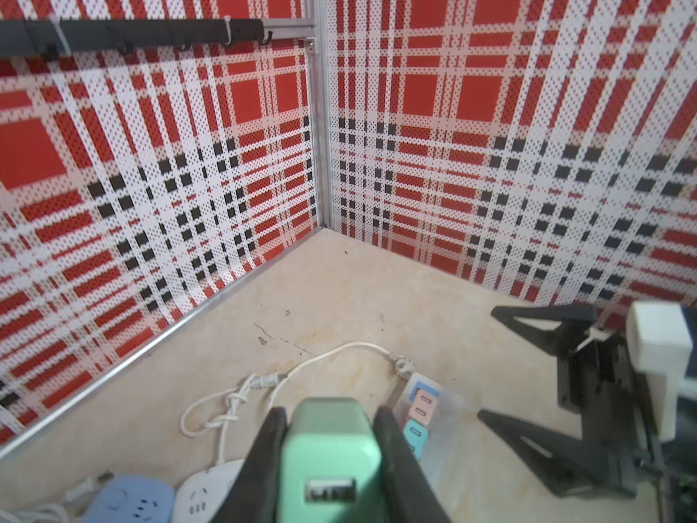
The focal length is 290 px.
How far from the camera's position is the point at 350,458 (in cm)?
7.1

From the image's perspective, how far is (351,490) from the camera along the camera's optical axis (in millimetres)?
71

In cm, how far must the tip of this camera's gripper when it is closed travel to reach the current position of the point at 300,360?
44.2

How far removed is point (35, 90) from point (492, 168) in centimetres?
72.2

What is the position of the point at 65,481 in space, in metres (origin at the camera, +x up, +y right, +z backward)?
(-0.272, -0.375, -0.368)

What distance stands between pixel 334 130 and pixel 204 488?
72.3cm

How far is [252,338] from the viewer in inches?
21.55

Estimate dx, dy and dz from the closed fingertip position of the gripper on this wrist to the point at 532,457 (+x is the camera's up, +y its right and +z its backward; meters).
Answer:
(-0.093, 0.149, -0.146)

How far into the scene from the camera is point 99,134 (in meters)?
0.404

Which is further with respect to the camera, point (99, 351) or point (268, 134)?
point (268, 134)

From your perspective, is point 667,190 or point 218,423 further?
point 667,190

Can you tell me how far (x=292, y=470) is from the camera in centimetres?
6.9

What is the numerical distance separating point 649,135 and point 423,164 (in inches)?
13.91

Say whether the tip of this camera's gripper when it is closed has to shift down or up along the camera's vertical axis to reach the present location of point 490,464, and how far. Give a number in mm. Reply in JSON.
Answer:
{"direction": "down", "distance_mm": 196}

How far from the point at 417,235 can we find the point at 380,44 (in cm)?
40.7

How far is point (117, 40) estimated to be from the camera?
13.78 inches

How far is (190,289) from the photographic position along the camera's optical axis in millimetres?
634

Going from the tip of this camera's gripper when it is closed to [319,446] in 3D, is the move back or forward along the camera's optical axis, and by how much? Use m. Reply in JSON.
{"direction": "back", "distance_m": 0.024}

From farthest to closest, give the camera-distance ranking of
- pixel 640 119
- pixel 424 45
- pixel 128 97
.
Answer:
pixel 424 45
pixel 640 119
pixel 128 97

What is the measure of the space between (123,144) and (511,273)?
0.783 meters

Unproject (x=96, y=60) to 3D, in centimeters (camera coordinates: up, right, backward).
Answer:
(25.3, -34.1, -37.2)

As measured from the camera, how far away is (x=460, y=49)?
53.9 centimetres

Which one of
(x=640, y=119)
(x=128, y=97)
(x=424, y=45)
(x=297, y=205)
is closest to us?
(x=128, y=97)

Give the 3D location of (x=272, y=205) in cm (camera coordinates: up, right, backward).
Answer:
(13.6, -19.7, -74.7)

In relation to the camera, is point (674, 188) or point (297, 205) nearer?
point (674, 188)

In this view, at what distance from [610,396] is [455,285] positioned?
0.436 m

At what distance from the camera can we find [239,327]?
570 millimetres
